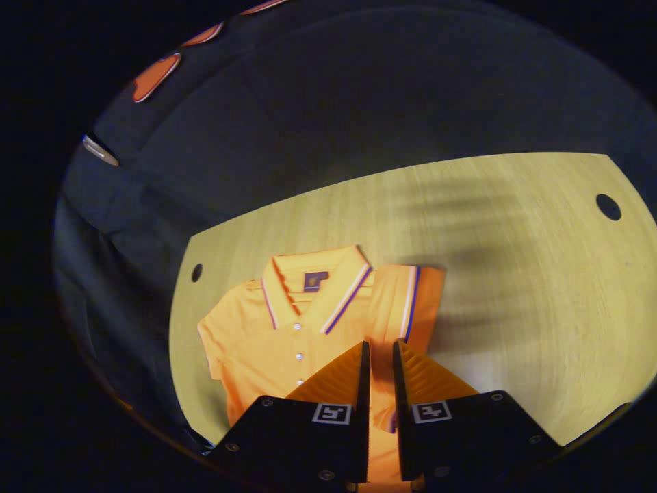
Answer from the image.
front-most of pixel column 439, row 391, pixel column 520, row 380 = pixel column 439, row 391
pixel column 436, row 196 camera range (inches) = 11
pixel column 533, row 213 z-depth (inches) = 7
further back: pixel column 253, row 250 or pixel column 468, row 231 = pixel column 253, row 250
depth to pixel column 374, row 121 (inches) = 9
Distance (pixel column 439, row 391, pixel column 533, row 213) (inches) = 11
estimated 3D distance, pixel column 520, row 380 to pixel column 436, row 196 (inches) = 11
